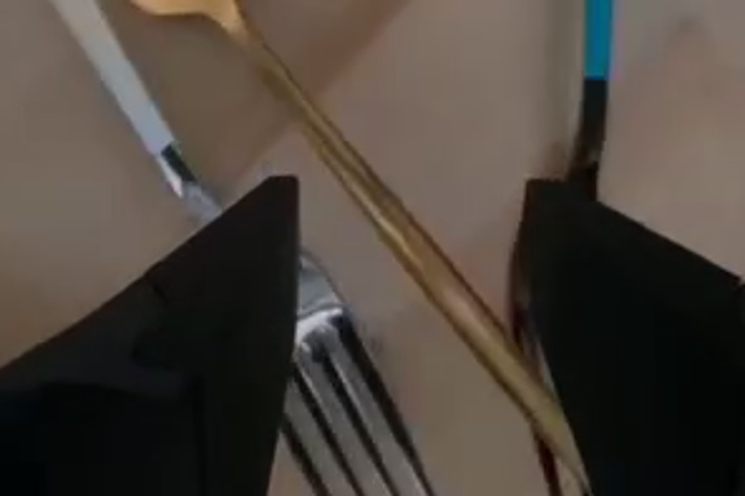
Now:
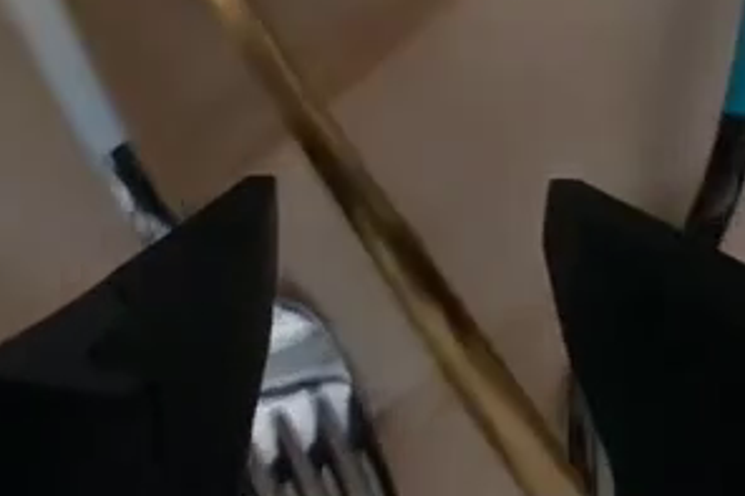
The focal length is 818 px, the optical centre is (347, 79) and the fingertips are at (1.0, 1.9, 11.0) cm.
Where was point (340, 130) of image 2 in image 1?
[328, 119]
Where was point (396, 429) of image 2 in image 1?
[386, 347]
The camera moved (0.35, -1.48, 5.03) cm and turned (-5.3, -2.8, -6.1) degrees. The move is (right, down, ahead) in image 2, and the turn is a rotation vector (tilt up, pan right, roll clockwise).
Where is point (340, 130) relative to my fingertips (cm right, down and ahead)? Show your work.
Match in image 1: (328, 119)
Lens distortion: small
With the camera's turn undone = (328, 119) rotated by (5.3, 2.8, 6.1) degrees = (368, 43)
Parallax in y = 43 - 130 = -87 px
Pixels from centre = 43 - 79 = -36 px
Depth = (focal length * move down - pixels from centre * move ahead) / parallax = (818 * (-1.48) - (-36) * 5.03) / (-87) = (-1210.64 - (-181.08)) / (-87) = -1029.56 / (-87) = 11.8 cm
Right of the camera = (x - centre x) * depth / focal length = (340 - 347) * 11.8 / 818 = -0.1 cm
Down from the camera = (y - centre y) * depth / focal length = (130 - 79) * 11.8 / 818 = 0.7 cm
From the fingertips = (right, down, depth) - fingertips = (-0.1, 0.7, 11.8) - (1.0, 1.9, 11.0) = (-1.1, -1.2, 0.8) cm
Between the fingers? maybe
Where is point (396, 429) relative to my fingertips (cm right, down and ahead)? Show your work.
Match in image 1: (386, 347)
Lens distortion: small
With the camera's turn undone = (386, 347) rotated by (5.3, 2.8, 6.1) degrees = (401, 271)
Parallax in y = 271 - 429 = -158 px
Pixels from centre = 271 - 79 = 192 px
Depth = (focal length * move down - pixels from centre * move ahead) / parallax = (818 * (-1.48) - 192 * 5.03) / (-158) = (-1210.64 - 965.76) / (-158) = -2176.4 / (-158) = 13.8 cm
Right of the camera = (x - centre x) * depth / focal length = (396 - 347) * 13.8 / 818 = 0.8 cm
Down from the camera = (y - centre y) * depth / focal length = (429 - 79) * 13.8 / 818 = 5.9 cm
From the fingertips = (right, down, depth) - fingertips = (0.8, 5.9, 13.8) - (1.0, 1.9, 11.0) = (-0.2, 4.0, 2.8) cm
Between the fingers? no
